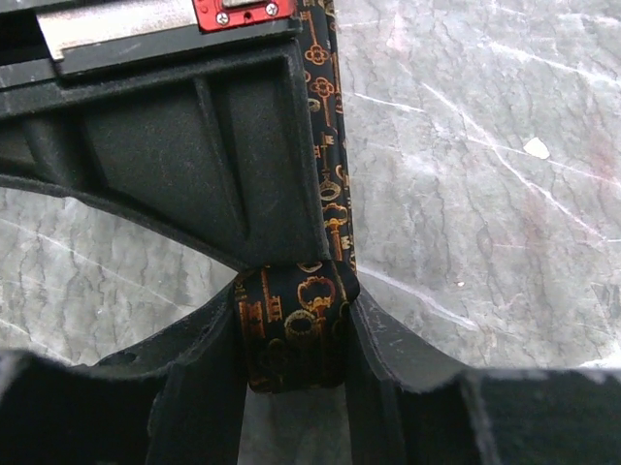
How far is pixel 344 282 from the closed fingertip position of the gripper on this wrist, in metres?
0.031

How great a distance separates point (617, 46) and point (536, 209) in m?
0.097

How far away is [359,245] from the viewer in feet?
0.528

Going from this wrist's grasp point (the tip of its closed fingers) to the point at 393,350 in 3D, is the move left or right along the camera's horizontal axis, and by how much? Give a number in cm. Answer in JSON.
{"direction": "right", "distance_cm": 2.0}

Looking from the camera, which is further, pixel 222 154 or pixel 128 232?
pixel 128 232

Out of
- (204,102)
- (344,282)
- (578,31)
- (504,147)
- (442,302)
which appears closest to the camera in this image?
(204,102)

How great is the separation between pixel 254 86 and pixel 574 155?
0.460ft

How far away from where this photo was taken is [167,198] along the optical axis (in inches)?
4.39

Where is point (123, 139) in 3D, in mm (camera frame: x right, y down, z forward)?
(-45, -23, 102)

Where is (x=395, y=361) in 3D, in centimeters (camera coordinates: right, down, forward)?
(1.5, 2.3, 7.4)

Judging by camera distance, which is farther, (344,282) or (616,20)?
(616,20)

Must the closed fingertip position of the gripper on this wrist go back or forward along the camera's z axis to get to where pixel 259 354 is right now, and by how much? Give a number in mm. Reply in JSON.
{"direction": "back", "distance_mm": 32}

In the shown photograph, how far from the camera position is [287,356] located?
11.7 cm

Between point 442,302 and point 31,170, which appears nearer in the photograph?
point 31,170

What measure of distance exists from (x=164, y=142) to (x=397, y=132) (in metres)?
0.107

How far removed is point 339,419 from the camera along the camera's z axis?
139 millimetres

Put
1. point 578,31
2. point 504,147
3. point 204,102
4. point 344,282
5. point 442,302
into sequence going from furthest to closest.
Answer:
1. point 578,31
2. point 504,147
3. point 442,302
4. point 344,282
5. point 204,102

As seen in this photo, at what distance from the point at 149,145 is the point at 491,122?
5.56 inches

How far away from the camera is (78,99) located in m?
0.089

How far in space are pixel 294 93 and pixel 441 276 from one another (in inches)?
3.60

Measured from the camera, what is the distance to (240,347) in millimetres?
115

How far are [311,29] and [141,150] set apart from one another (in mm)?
72

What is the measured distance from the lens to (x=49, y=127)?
9.4cm

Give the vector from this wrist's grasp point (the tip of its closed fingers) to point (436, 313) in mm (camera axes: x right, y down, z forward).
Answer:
(49, 11, 0)

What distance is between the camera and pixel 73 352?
6.03 inches

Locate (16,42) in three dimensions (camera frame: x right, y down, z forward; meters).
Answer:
(-0.060, -0.039, 0.085)

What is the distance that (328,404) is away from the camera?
141 mm
